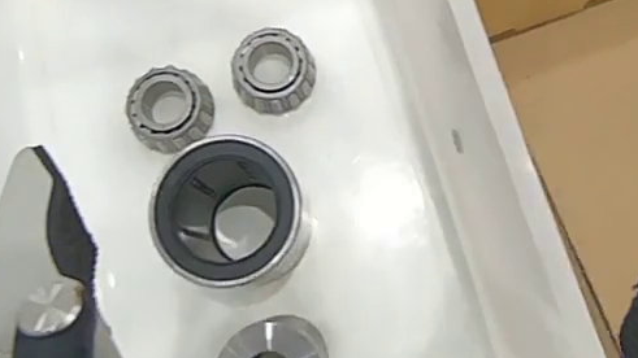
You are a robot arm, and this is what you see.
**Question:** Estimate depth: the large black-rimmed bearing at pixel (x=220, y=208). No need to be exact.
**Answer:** 25 centimeters

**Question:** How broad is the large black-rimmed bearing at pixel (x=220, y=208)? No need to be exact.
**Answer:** 5 centimeters

